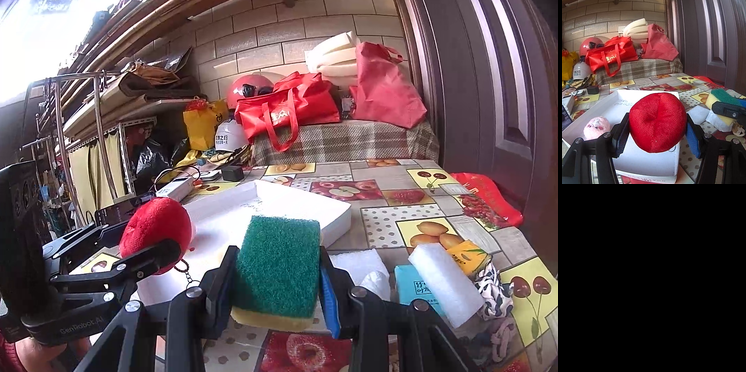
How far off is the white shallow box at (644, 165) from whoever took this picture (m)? Somewhere near 0.151 meters.
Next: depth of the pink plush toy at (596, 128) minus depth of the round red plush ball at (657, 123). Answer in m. The pink plush toy at (596, 128) is 0.095 meters farther back.
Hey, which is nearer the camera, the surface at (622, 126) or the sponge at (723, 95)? Pretty sure it's the surface at (622, 126).
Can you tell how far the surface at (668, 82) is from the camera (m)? Roughly 0.614 meters.
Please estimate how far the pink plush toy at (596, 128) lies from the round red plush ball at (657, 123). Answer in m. The distance is about 0.166 meters.
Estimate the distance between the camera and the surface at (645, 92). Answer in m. About 0.388 meters.
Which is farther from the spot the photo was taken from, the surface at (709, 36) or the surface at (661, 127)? Farther: the surface at (709, 36)
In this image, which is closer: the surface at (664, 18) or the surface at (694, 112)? I'd say the surface at (694, 112).
